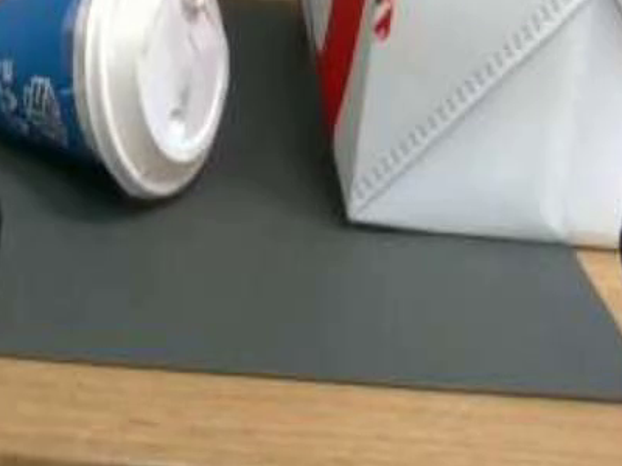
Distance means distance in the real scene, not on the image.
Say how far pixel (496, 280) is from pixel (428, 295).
33 millimeters.

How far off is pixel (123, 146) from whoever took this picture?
319 millimeters.

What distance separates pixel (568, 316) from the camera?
313 millimeters.

